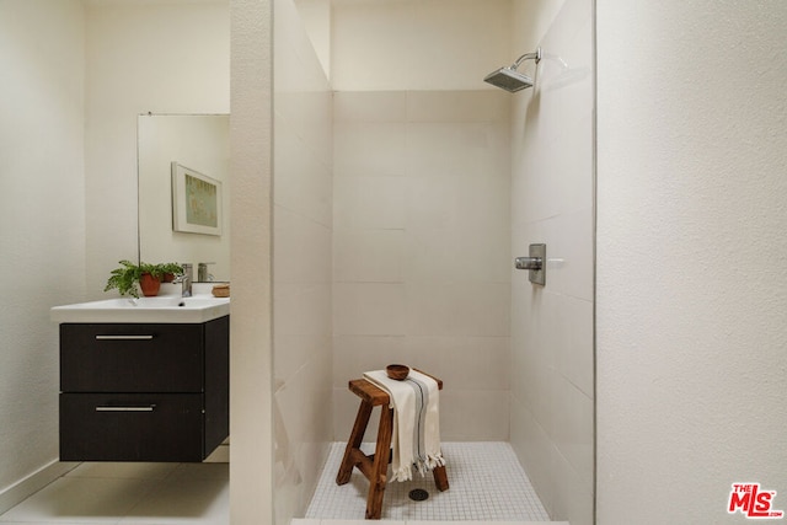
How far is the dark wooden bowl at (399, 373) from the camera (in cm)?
170.4
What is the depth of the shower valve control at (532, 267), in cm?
164.0
